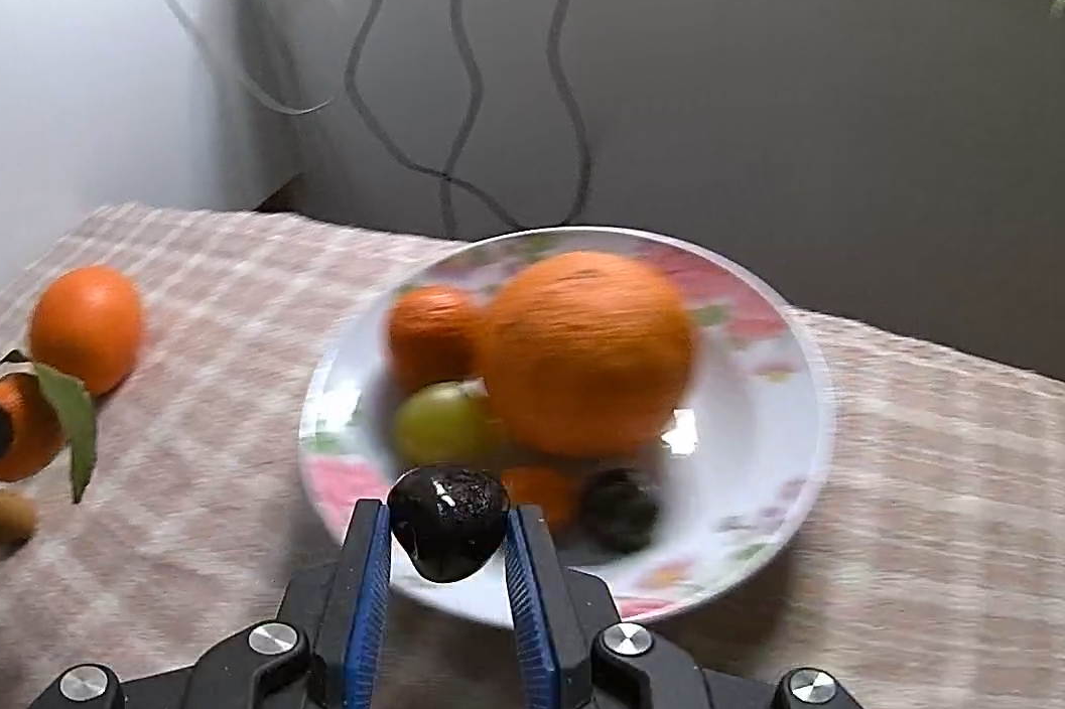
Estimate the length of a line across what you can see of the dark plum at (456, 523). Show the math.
Actual span ≈ 2.4 cm
Edge pixels: (419, 467), (484, 566)
Apparent span = √((484 − 419)² + (566 − 467)²) = 118 px
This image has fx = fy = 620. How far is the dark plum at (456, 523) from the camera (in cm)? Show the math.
Distance = focal length × actual span ÷ apparent span = 620 × 2.4 ÷ 118 = 12.6 cm
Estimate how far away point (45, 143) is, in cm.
45.8
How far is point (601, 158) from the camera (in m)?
0.556
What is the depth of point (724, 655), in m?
0.154
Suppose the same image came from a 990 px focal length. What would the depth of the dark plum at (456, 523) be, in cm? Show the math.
Distance = focal length × actual span ÷ apparent span = 990 × 2.4 ÷ 118 = 20.1 cm
